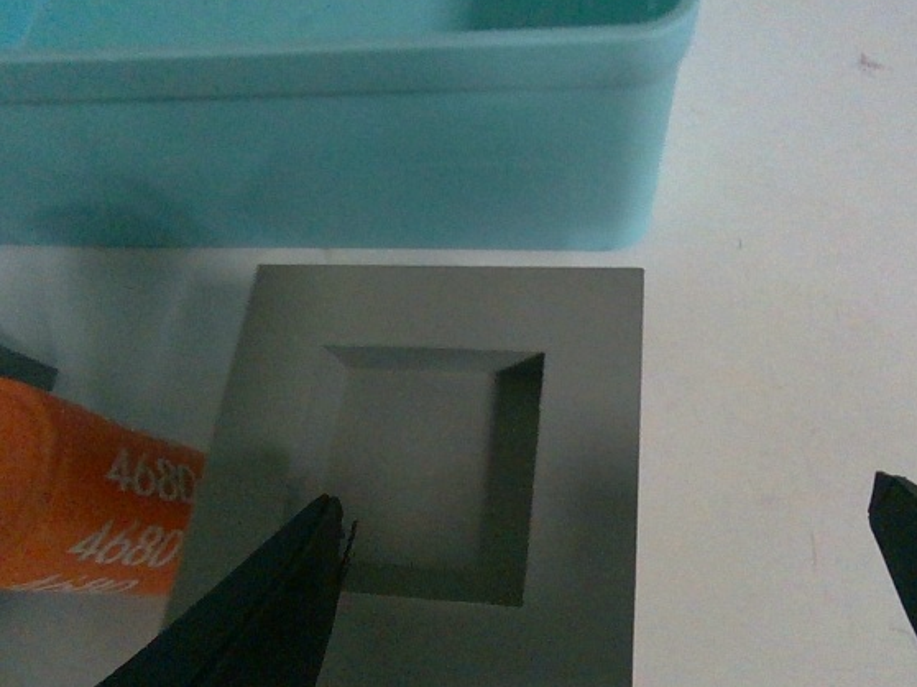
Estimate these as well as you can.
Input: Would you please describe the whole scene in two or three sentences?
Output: A gray block with a square hollow in its face lies on a whitish surface, just in front of a light blue plastic container. To its left is an orange cylinder printed with pale numbers, partly out of view. Two dark gripper fingertips reach in from the lower left and the right.
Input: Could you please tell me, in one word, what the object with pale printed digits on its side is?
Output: Battery
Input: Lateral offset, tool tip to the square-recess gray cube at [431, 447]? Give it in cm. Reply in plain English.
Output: 2.9 centimetres left to line up with the square-recess gray cube at [431, 447].
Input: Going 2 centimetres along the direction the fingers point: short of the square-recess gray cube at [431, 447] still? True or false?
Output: true
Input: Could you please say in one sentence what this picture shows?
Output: A gray block with a square recess sits on a pale surface near a light blue container and an orange cylinder, with dark gripper fingers at the edges of the view.
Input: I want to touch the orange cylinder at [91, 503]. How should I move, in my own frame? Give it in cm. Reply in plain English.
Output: I'd say 10.7 centimetres left, 3.4 centimetres down and 3.5 centimetres forward.
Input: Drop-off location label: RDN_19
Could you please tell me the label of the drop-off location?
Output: The drop-off location label is RDN_19.
